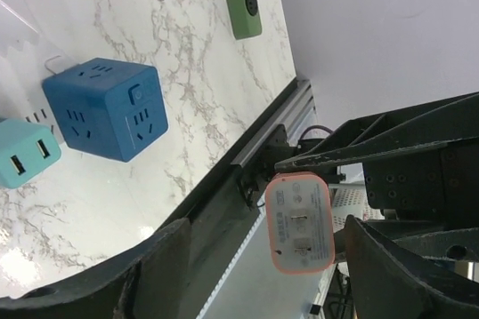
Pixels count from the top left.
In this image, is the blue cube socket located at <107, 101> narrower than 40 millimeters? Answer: No
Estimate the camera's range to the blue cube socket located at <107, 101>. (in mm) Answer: 236
